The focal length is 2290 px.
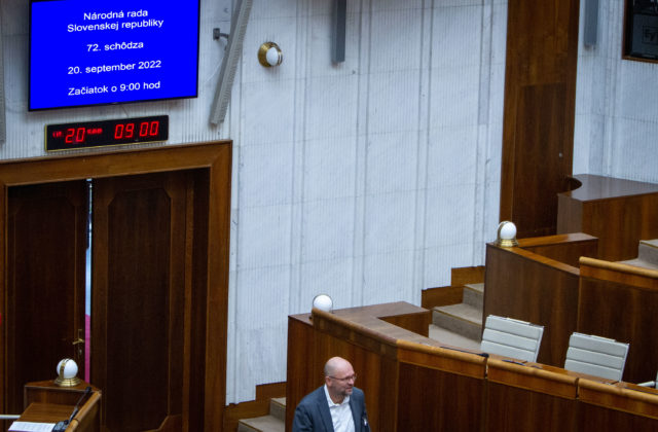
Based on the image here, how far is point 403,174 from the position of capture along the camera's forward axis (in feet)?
53.5

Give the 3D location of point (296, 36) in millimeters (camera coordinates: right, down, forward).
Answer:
(-216, -1195, 15234)

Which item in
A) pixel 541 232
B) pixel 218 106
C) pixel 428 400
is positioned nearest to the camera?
pixel 428 400

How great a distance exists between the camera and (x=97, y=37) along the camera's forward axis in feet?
44.5

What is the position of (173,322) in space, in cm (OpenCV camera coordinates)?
(-105, 71, 1536)

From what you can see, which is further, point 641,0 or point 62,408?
point 641,0

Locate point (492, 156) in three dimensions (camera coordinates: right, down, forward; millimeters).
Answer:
(1220, -440, 17019)

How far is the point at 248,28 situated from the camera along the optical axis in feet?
48.6

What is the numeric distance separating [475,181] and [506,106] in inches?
23.8

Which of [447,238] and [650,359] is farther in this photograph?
[447,238]

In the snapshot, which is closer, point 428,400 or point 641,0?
point 428,400

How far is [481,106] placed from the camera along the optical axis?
55.1ft

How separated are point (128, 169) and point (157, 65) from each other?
0.67 metres

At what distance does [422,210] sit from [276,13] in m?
2.25

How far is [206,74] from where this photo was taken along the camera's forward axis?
572 inches

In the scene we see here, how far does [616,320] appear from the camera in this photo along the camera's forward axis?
533 inches

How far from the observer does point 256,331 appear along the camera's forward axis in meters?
15.5

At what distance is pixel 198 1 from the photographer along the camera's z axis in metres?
14.1

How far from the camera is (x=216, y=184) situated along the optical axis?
48.8ft

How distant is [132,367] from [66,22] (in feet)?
9.32

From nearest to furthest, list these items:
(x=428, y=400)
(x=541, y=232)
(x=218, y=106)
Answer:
(x=428, y=400) → (x=218, y=106) → (x=541, y=232)

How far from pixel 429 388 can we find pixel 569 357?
133 centimetres

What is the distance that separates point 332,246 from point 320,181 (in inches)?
20.3
